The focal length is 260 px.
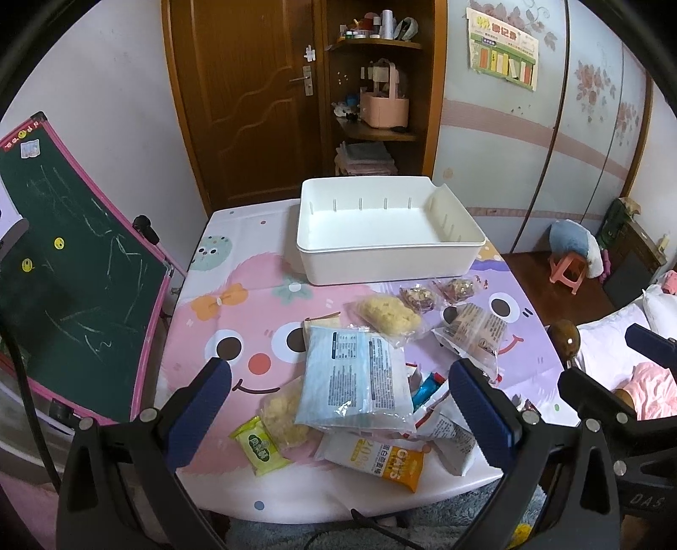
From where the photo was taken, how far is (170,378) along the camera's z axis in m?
0.328

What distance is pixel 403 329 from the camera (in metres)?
0.339

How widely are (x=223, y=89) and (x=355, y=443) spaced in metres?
1.679

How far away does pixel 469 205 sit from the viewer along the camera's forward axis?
3.807 feet

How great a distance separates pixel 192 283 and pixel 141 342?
0.813 feet

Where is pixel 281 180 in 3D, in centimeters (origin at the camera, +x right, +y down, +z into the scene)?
(-36.6, -70.4, 159.7)

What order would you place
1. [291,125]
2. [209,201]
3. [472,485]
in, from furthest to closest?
[209,201], [291,125], [472,485]

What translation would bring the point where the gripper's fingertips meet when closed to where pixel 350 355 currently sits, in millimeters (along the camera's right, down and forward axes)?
(17, 48, 180)

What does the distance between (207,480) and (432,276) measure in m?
0.473

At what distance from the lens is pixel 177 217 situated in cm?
123.3

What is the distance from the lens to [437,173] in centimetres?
101.1

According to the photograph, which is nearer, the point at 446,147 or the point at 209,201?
the point at 446,147

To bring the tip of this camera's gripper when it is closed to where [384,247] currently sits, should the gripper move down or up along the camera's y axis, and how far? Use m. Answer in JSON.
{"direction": "up", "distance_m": 0.092}

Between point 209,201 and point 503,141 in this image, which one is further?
point 209,201

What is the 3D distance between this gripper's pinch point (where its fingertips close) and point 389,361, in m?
0.194

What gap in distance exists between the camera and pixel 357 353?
311mm

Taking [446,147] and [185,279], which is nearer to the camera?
[185,279]

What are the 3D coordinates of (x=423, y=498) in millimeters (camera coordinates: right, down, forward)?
(101, 247, 218)

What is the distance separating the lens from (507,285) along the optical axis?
43.0 cm

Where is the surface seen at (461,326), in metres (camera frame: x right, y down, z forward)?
(0.165, 0.052, 0.315)

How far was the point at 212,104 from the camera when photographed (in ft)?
3.668

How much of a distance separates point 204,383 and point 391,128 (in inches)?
47.07

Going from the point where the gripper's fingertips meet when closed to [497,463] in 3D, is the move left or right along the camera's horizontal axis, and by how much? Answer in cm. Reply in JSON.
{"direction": "right", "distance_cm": 5.2}

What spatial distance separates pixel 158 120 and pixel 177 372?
1342mm

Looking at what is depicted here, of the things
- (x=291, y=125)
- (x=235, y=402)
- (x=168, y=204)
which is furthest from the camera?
(x=291, y=125)

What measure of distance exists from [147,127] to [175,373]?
1221 millimetres

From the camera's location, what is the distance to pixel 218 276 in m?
0.467
